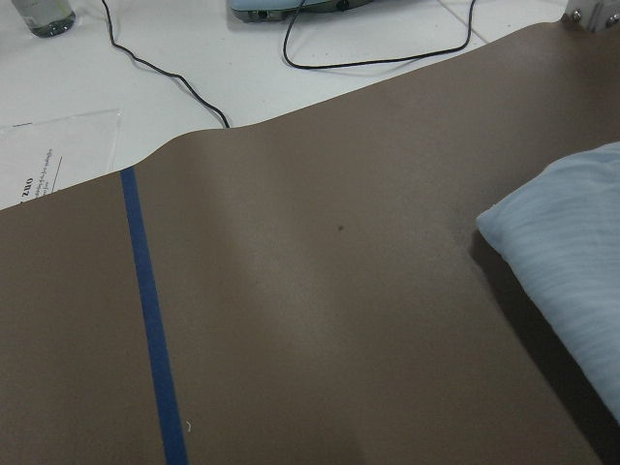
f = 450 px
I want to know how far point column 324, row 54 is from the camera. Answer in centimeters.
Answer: Depth: 56.2 cm.
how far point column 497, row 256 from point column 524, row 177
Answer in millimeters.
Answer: They're about 63 mm apart.
